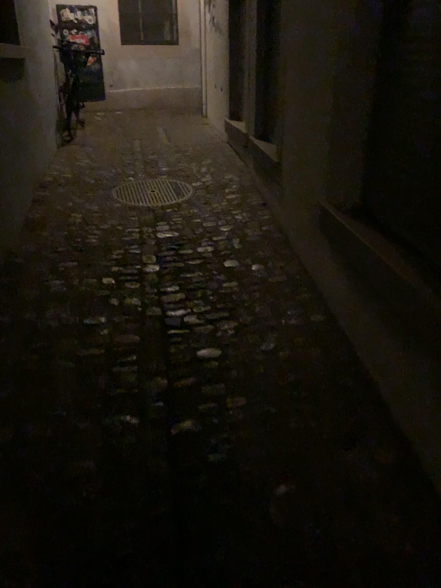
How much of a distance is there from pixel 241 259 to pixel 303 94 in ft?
3.15

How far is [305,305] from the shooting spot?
2.39 metres

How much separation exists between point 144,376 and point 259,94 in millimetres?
3003

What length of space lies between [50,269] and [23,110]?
162cm

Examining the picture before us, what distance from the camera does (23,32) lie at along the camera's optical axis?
12.2 feet

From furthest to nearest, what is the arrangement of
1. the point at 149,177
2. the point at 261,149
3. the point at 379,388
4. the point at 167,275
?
the point at 149,177 > the point at 261,149 > the point at 167,275 > the point at 379,388

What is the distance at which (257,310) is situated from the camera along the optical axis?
7.77 ft

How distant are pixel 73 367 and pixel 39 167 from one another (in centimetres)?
282

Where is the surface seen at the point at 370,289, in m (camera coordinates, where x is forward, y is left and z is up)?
(1.81, -0.56, -0.01)

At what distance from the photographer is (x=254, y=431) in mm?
1674

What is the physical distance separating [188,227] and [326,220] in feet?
4.21

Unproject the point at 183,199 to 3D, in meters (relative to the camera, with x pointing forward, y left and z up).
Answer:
(3.85, 0.28, 0.70)

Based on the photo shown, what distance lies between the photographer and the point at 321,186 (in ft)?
7.62

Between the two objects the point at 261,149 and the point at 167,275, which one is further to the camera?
the point at 261,149

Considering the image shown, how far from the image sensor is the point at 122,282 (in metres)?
2.62

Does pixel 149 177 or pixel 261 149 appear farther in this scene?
pixel 149 177

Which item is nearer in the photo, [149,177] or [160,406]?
[160,406]

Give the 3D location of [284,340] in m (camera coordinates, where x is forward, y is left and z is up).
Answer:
(2.14, -0.29, -0.23)

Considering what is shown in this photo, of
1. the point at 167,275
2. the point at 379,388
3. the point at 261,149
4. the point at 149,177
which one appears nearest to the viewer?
the point at 379,388

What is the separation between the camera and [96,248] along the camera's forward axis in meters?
3.02

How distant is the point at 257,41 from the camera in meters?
4.11

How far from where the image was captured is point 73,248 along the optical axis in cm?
300

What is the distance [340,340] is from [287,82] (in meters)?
1.56
